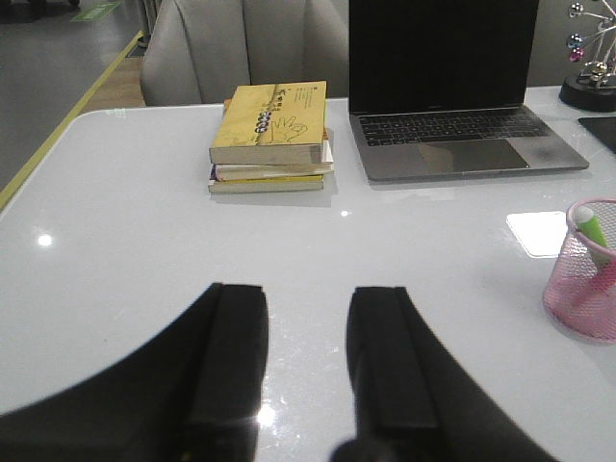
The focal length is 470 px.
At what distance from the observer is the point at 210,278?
49.6cm

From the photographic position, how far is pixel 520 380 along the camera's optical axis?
1.286 ft

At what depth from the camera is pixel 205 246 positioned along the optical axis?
1.764ft

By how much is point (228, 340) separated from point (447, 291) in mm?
416

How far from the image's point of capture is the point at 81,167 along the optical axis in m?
0.69

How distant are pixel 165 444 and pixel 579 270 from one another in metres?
0.41

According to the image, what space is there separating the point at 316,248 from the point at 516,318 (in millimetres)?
212

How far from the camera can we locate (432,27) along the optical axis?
74.5 cm

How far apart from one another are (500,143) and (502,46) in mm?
182

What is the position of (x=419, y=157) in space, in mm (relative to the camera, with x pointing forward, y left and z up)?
(671, -157, 74)

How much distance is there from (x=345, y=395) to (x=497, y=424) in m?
0.34

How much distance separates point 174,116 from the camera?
2.698 feet

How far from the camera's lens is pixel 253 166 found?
2.012ft

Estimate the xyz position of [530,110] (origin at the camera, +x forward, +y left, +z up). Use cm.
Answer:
(78.9, -36.8, 16.5)

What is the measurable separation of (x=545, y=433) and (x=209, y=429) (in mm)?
368

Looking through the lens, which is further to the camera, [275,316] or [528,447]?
[275,316]

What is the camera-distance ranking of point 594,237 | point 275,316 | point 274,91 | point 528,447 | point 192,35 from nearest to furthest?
point 528,447, point 594,237, point 275,316, point 274,91, point 192,35

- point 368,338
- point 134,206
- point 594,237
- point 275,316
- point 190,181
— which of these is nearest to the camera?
point 368,338

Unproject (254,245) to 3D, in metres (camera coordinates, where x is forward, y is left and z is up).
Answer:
(0.538, 0.062, -0.041)

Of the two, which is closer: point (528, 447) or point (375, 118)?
point (528, 447)

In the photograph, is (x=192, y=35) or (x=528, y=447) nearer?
(x=528, y=447)

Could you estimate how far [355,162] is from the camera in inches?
26.94

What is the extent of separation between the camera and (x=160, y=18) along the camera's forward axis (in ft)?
3.34
